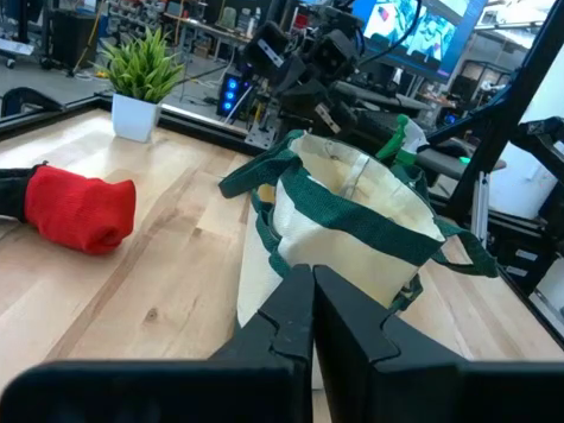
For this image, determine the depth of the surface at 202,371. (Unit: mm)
Looks like 35 mm.

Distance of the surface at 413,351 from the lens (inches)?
Roughly 2.4 in.

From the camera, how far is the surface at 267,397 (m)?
Looks like 0.035 m.

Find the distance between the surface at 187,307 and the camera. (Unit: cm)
It's 26.4 cm away.

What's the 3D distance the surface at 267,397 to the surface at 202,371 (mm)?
Approximately 7 mm.

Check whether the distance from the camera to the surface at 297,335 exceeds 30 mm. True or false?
True.

